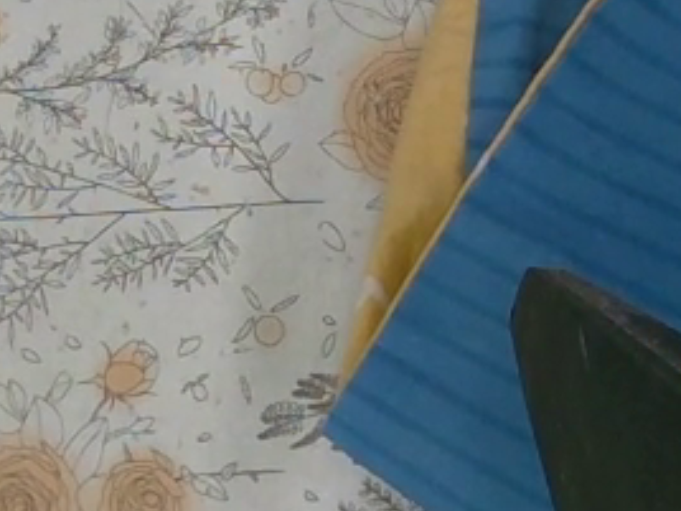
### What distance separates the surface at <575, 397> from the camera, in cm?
13.2

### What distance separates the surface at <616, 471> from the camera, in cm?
12.1

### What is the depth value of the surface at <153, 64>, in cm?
35.1

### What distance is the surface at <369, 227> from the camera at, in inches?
12.9

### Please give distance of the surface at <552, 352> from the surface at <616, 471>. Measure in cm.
2.3

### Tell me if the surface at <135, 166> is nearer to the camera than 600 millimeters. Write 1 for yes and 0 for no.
1

